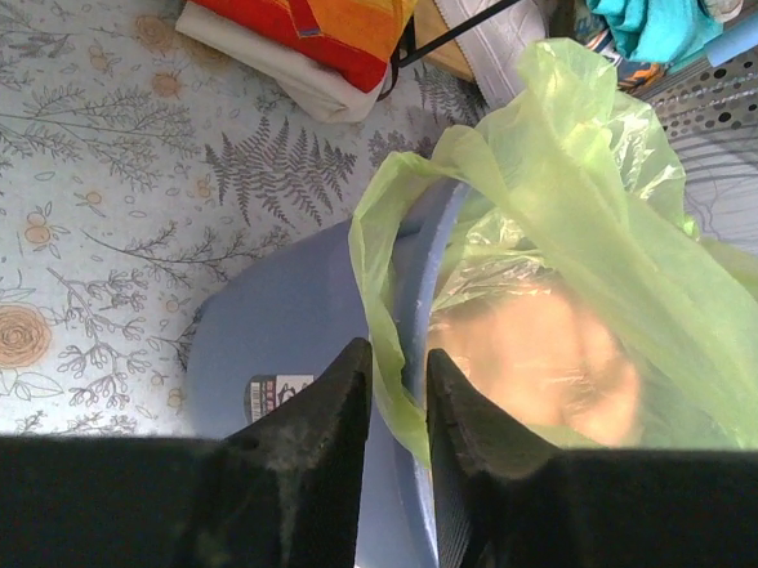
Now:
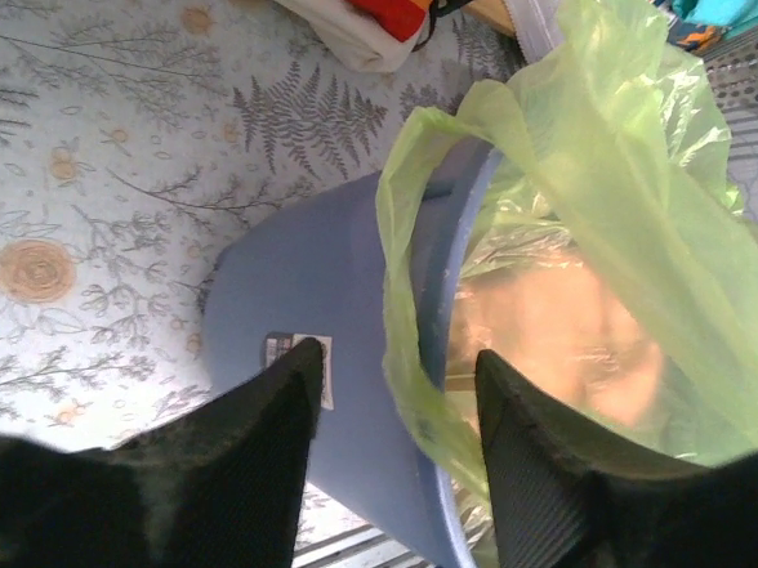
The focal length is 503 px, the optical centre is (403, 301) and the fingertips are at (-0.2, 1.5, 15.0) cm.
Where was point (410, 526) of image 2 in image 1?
[400, 562]
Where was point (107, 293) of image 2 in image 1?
[84, 353]
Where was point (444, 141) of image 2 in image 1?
[419, 182]
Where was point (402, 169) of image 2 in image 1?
[375, 209]
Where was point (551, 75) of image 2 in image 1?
[515, 119]
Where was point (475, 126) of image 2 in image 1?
[449, 168]
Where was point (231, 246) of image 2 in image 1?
[210, 298]
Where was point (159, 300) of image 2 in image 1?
[138, 357]
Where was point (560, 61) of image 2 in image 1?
[522, 106]
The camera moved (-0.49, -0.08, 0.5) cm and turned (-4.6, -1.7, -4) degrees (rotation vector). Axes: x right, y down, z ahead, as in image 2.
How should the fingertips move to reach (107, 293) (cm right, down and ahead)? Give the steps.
Match in image 1: (84, 353)
Lens distortion: small
Corrected for the turn = (84, 353) rotated by (4.6, 1.7, 4) degrees = (104, 291)
Parallax in x = 104 - 107 = -3 px, too small to triangulate
Depth: about 33.2 cm
Right of the camera: about -19.8 cm
Down from the camera: about -0.6 cm
Offset = (right, down, depth) - fingertips = (-19.8, -0.6, 33.2) - (-0.2, 1.5, 15.0) = (-19.6, -2.1, 18.2) cm
Between the fingers? no
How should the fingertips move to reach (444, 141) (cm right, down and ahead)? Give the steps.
Match in image 1: (419, 182)
Lens distortion: small
Corrected for the turn = (419, 182) rotated by (4.6, 1.7, 4) degrees = (444, 140)
Parallax in y = 140 - 141 = -1 px, too small to triangulate
Depth: about 17.1 cm
Right of the camera = (x - centre x) * depth / focal length = (444 - 403) * 17.1 / 503 = 1.4 cm
Down from the camera = (y - centre y) * depth / focal length = (141 - 301) * 17.1 / 503 = -5.4 cm
Offset = (right, down, depth) - fingertips = (1.4, -5.4, 17.1) - (-0.2, 1.5, 15.0) = (1.6, -6.9, 2.1) cm
Between the fingers? no
